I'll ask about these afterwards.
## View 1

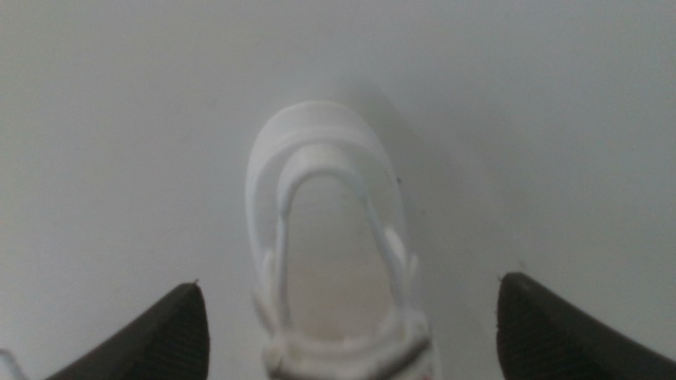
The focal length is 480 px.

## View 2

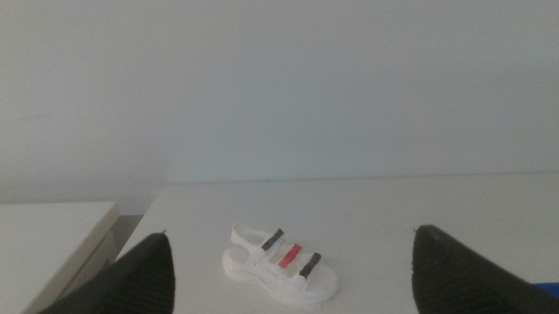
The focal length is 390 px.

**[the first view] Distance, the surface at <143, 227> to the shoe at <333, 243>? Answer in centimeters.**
Around 6.4 cm, point to point.

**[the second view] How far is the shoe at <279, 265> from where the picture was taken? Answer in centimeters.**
The shoe at <279, 265> sits about 38.5 cm away.

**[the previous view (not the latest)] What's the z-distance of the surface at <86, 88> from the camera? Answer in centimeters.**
I'd say 15.3 cm.

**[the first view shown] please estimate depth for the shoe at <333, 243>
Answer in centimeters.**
I'd estimate 15.6 cm.

